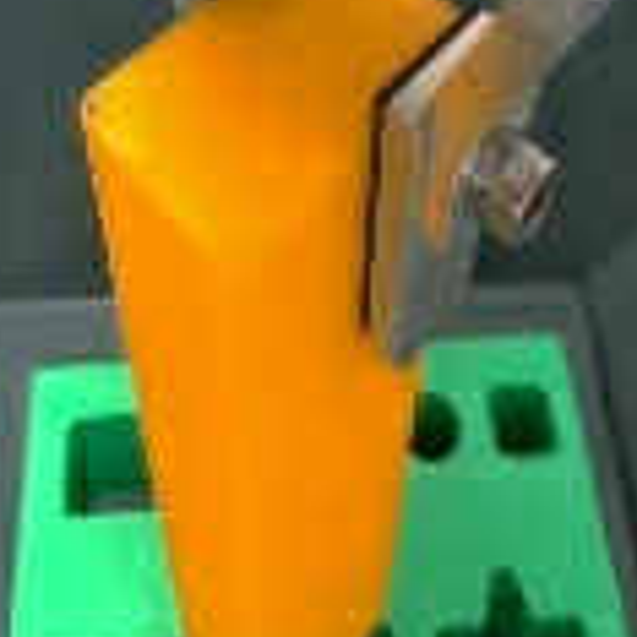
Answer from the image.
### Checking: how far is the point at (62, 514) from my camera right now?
33.1 cm.

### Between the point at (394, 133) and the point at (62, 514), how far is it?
25.0 cm.

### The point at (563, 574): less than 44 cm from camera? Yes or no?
Yes.

